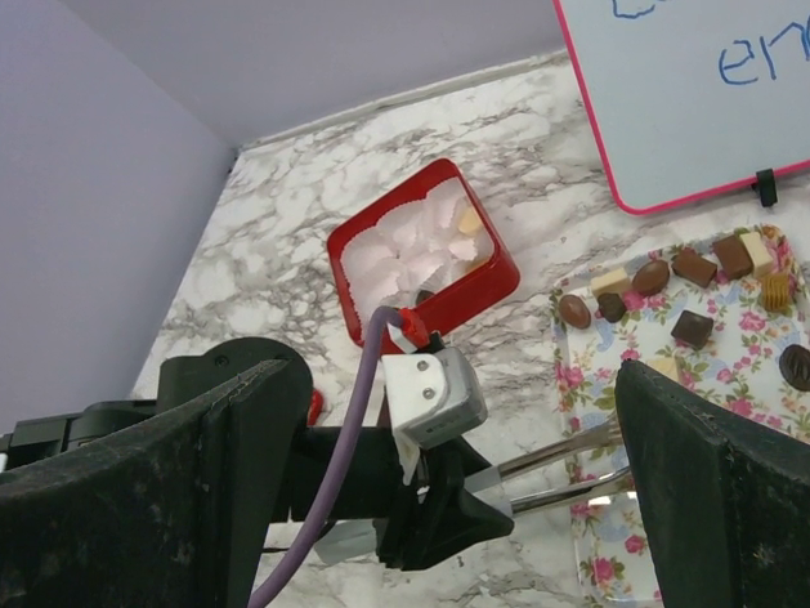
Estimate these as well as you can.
gripper pushed 15 inches where it points... still short of the red box at (487, 285)?
no
Check the distance from my fingertips to the rectangular floral-print tray at (729, 370). Give it in inches. A rough figure will do. Don't use digits.
fifteen inches
left or right of the gripper, the red box at (487, 285)?
right
